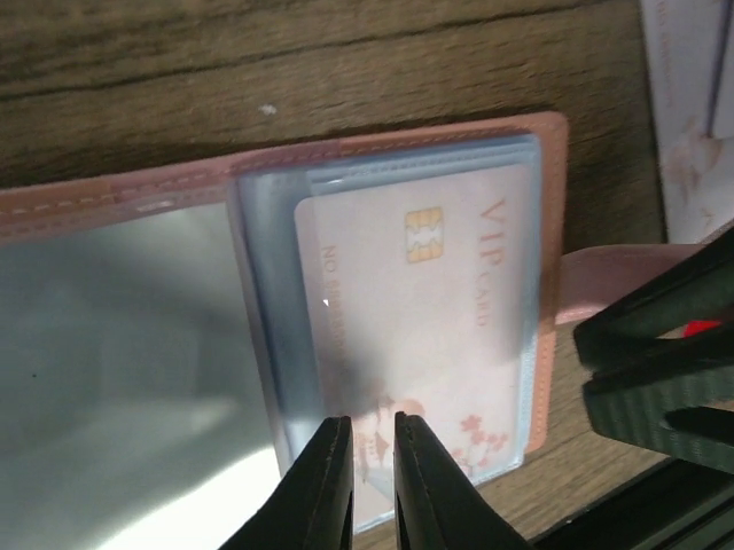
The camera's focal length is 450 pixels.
measured depth of point [404, 105]: 9.6 centimetres.
lens-to-point [629, 116] distance: 12.0 centimetres.
point [124, 532] camera range: 10.0 centimetres.
distance from camera to point [176, 291]: 8.8 centimetres.
point [321, 485] distance to camera: 6.3 centimetres.
point [80, 505] vs point [669, 118] closest: Point [80, 505].
